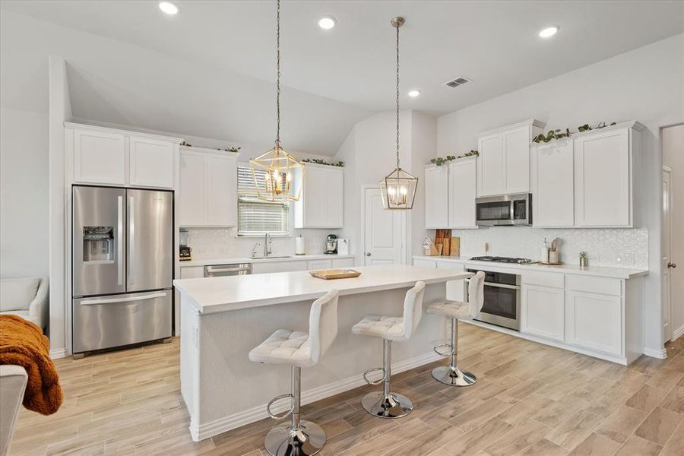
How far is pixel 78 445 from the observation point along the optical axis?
223cm

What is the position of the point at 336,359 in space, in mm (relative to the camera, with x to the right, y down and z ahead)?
(-49, 1126, 2932)

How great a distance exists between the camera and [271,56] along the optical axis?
160 inches

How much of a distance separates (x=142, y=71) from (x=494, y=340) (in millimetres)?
5486

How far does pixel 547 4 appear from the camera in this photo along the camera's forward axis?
311cm

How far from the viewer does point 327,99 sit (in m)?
5.44

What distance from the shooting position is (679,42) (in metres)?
3.59

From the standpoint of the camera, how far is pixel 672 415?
2.58 metres

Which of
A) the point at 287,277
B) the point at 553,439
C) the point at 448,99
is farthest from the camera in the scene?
the point at 448,99

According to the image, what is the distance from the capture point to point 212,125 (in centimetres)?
524

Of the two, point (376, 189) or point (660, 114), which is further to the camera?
point (376, 189)

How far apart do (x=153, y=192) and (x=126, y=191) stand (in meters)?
0.28

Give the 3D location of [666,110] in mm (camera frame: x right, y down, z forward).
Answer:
(3509, -1268, 3686)

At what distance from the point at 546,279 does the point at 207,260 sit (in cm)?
460

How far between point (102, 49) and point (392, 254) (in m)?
4.76

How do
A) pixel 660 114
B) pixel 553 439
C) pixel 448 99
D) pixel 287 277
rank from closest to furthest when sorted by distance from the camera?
pixel 553 439 → pixel 287 277 → pixel 660 114 → pixel 448 99

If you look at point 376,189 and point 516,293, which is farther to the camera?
point 376,189

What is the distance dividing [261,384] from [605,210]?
401 cm

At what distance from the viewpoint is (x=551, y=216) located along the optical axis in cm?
432

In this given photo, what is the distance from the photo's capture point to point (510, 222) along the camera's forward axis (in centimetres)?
470

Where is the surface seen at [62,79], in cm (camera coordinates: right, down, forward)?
(-312, -166, 381)

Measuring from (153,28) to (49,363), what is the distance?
3524 mm
